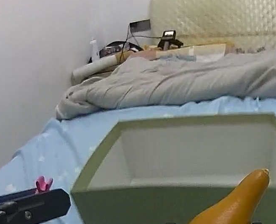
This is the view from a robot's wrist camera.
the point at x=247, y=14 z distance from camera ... 1.576 m
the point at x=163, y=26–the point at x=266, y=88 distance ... 1.269 m
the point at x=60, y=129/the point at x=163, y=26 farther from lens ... the point at x=163, y=26
